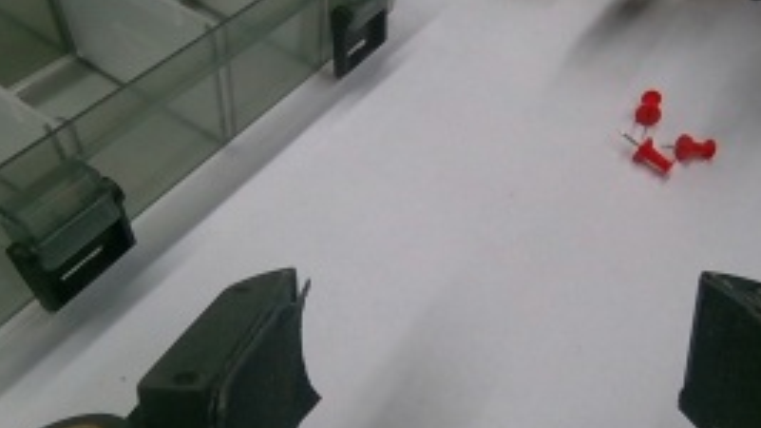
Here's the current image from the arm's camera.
Q1. How wide is the latch at pixel (69, 226) from the gripper's point of view (centimetres)?
A1. 2.8 centimetres

Q2. Report the depth value at the red pushpin at pixel (691, 149). Use centimetres.
A2. 22.2 centimetres

Q3. Calculate the distance from the red pushpin at pixel (691, 149) to the latch at pixel (69, 226). Use centimetres.
A3. 19.8 centimetres

